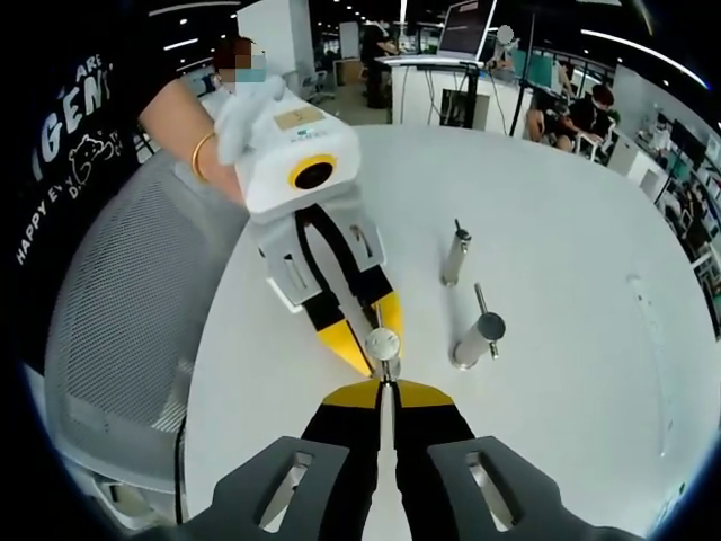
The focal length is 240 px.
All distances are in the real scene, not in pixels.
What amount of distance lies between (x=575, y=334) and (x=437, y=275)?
0.169 metres

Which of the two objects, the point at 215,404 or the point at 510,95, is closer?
the point at 215,404

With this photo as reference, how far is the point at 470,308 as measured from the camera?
209mm

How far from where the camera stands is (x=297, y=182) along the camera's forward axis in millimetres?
114

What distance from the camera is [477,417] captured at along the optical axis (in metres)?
0.152

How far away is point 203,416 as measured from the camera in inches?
5.91

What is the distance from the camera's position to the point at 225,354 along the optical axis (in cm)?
18.8

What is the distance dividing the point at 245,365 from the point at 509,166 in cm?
50.5

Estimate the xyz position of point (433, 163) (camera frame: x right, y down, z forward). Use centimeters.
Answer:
(9.7, -18.5, 36.1)

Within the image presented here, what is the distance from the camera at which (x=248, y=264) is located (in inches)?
9.93

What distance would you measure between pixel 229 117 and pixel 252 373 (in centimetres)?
19.5

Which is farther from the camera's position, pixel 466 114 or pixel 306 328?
pixel 466 114

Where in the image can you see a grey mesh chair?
(114, 339)

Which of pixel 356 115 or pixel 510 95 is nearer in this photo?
pixel 510 95

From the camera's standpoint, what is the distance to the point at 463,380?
171 millimetres

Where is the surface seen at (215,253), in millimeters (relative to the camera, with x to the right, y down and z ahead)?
(-232, -32, 291)

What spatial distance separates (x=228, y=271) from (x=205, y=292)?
0.078 meters

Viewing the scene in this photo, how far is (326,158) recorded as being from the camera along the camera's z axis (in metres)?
0.107
